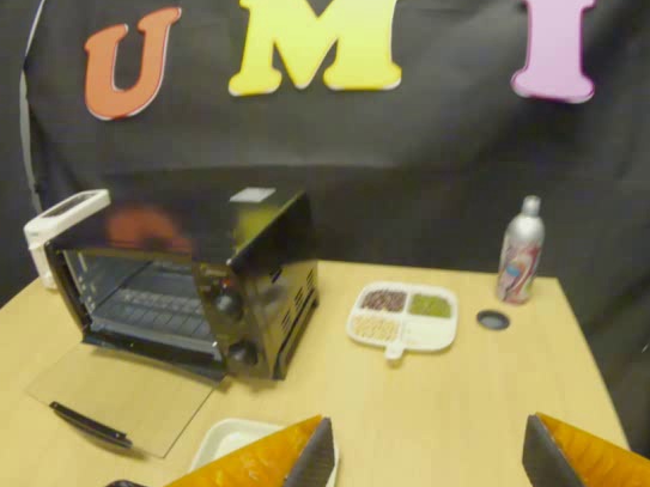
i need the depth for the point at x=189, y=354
492mm
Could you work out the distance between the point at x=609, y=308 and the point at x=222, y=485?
985mm
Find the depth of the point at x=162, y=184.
890mm
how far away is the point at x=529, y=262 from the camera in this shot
563mm
